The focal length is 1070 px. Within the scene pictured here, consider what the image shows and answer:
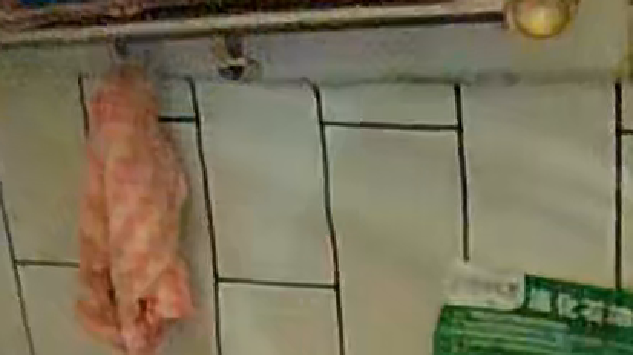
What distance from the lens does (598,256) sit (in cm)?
55.4

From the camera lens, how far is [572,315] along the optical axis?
22.39 inches

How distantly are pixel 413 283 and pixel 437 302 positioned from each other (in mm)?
16

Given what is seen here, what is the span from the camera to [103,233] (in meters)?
0.587

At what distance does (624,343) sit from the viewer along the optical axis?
56.5 centimetres

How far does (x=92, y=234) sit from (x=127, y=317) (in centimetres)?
5.1

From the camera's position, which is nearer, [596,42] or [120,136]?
[596,42]

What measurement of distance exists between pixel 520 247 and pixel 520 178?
1.47 inches

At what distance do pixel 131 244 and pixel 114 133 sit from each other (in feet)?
0.200

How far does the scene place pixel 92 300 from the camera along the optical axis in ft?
1.988

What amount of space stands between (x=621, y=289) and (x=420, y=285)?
0.103m

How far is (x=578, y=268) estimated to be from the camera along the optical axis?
559 millimetres

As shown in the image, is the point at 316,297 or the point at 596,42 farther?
the point at 316,297

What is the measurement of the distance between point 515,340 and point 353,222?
10.7 centimetres

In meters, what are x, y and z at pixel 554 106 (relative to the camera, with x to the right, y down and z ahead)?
(0.115, -0.035, 0.535)

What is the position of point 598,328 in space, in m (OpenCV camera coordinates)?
(0.144, 0.077, 0.567)

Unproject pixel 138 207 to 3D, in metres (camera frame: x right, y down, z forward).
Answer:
(-0.097, 0.016, 0.577)

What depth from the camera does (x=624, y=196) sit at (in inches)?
21.29

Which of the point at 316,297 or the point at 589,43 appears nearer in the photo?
the point at 589,43

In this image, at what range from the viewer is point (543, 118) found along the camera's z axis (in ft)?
1.769

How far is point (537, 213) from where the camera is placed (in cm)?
55.9
